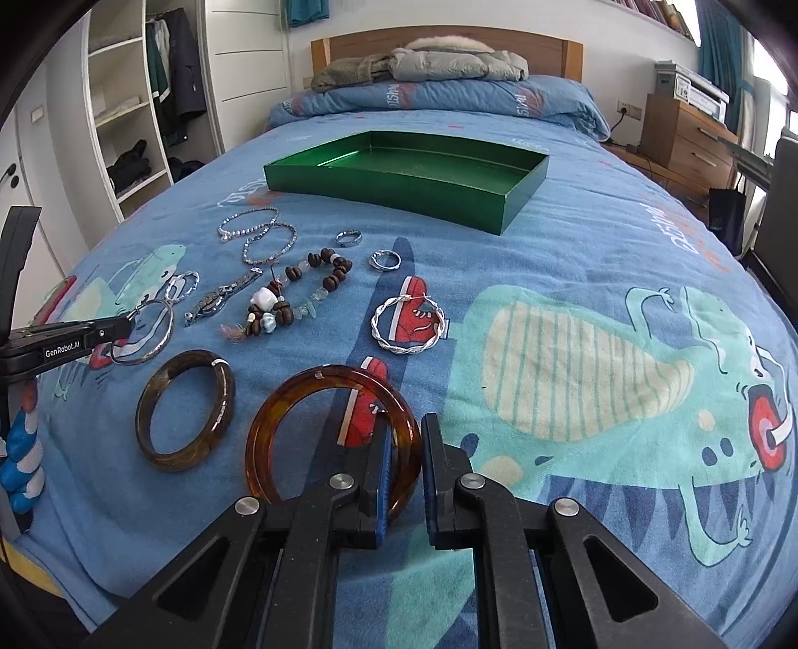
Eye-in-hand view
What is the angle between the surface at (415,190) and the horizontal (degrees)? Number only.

85

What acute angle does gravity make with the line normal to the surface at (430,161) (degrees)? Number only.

1

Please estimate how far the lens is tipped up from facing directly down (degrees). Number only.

43

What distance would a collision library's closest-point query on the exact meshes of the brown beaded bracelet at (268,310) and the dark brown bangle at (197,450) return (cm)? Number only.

1.7

